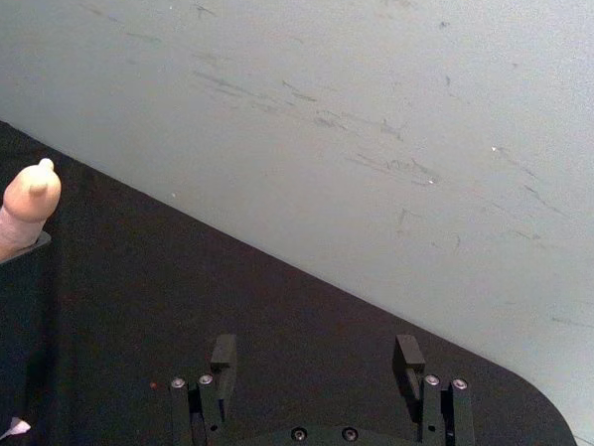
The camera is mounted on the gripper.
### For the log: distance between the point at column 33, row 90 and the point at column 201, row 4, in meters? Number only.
0.254

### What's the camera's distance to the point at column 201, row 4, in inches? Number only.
15.2

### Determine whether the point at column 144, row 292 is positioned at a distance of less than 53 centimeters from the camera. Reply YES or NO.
YES

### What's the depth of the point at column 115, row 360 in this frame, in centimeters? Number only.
27.9

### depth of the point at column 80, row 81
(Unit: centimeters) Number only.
45.7

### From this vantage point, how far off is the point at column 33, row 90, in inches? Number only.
18.9

